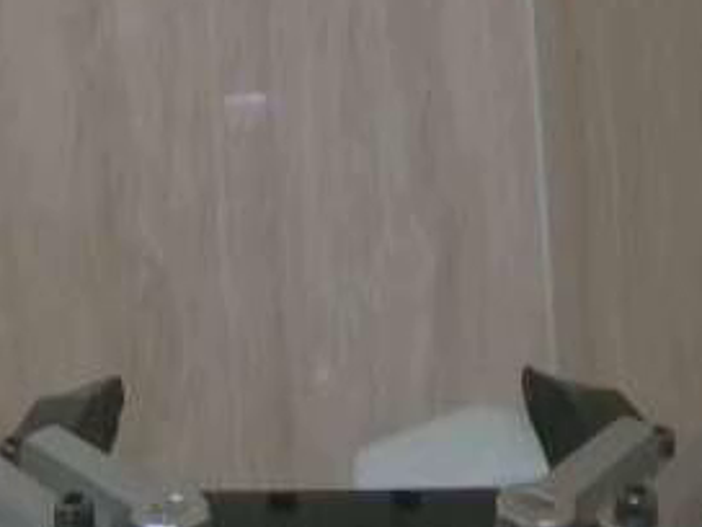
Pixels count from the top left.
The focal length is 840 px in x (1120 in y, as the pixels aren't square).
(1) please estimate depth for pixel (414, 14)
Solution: Close to 61 cm.
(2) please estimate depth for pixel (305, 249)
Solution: Close to 62 cm.
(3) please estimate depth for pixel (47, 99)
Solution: Close to 59 cm.
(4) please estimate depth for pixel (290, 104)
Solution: Close to 61 cm.
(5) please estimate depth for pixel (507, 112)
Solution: Close to 62 cm.
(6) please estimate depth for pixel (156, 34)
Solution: Close to 60 cm.
